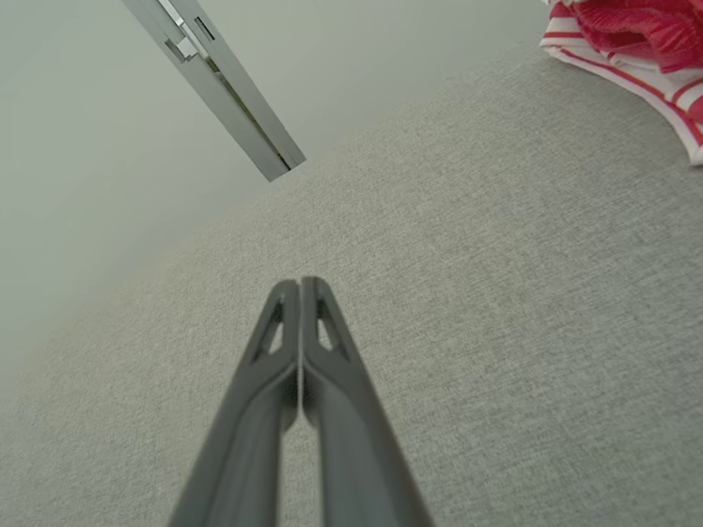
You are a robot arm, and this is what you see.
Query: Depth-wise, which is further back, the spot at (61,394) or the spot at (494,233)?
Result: The spot at (61,394).
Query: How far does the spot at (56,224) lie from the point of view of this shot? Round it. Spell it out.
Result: Seventy-seven centimetres.
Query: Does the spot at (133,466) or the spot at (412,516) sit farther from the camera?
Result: The spot at (133,466).
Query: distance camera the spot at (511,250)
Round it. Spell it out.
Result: Twenty-three centimetres.
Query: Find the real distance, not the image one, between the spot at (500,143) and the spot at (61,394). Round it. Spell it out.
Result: Thirty-eight centimetres.
